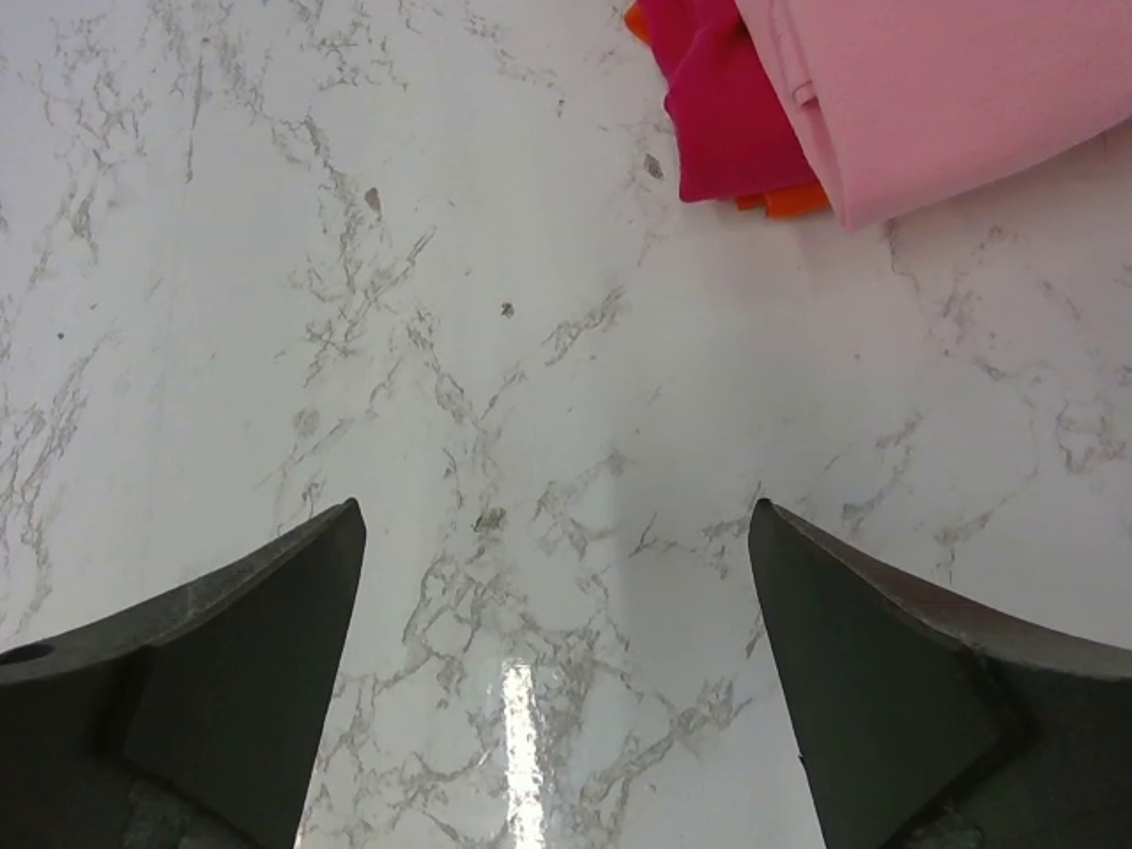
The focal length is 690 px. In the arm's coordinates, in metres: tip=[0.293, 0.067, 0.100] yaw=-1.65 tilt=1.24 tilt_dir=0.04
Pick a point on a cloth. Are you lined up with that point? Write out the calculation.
Cloth: pixel (917, 101)
Spot straight below the gripper: (640, 576)
Error right in the image ≈ 0.090 m
Error up in the image ≈ 0.099 m
Image right, in the arm's axes = (cos(yaw), sin(yaw)) = (cos(-1.65), sin(-1.65)) = (-0.079, -0.997)
Image up, in the arm's axes = (-sin(yaw), cos(yaw)) = (0.997, -0.079)
Move = error right × image right + error up × image up = 0.090 × (-0.079, -0.997) + 0.099 × (0.997, -0.079) = (0.092, -0.098) m
Target = tip + move = (0.293, 0.067) + (0.092, -0.098) = (0.385, -0.031) m
Distance to move = √(0.092² + (-0.098)²) = 0.134 m
Lined up (within 0.02 m)? 0.134 ≥ 0.02, so no
